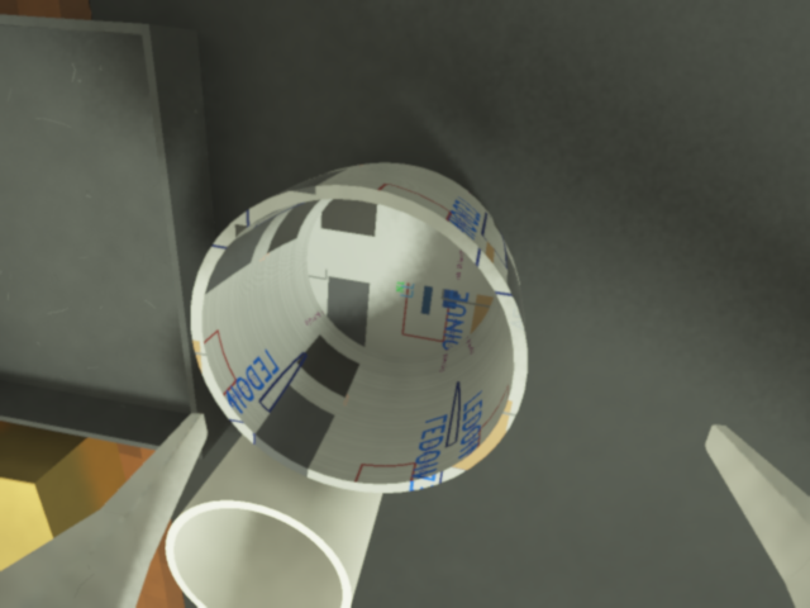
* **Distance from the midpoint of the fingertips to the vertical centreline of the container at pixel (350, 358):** 38 mm
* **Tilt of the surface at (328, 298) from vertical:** 90°
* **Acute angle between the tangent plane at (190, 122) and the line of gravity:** 0°
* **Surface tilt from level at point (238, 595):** 89°
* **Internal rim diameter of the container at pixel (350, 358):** 100 mm
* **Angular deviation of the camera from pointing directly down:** 26°
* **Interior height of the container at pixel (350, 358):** 77 mm
